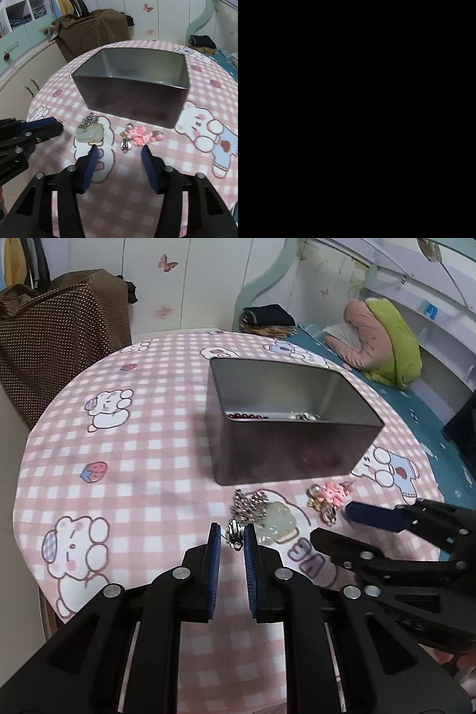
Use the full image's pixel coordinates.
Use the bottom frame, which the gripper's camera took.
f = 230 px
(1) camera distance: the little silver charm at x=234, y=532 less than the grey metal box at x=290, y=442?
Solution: Yes
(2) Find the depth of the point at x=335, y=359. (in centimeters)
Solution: Roughly 122.1 centimeters.
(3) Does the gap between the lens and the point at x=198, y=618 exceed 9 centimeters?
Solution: No
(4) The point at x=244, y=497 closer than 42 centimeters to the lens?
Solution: Yes
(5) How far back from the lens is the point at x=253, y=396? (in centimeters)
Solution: Close to 22.8 centimeters.
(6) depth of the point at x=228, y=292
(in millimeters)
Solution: Looks like 1136 millimeters.
